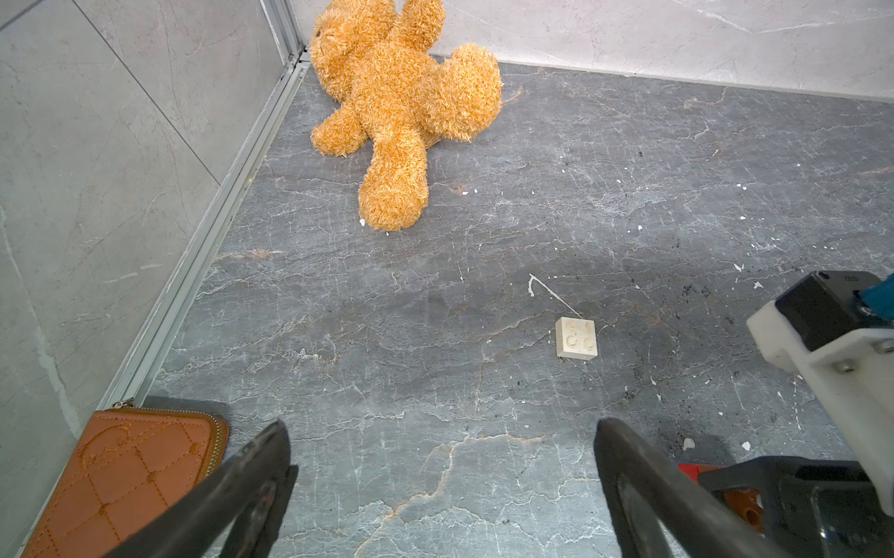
Is the brown wallet at column 131, row 473 higher or lower than the gripper's aim point in the wrist camera, and by what distance in metres? No need to be exact. Answer: down by 0.14
How far left/right must the TCP travel to sit in line with the brown wallet at column 131, row 473 in metres? No need to be exact. Answer: left by 0.23
Along the tool's pointing axis, how far past the tip is the brown wallet at column 131, row 473 in metres? No need to be exact. Answer: 0.08
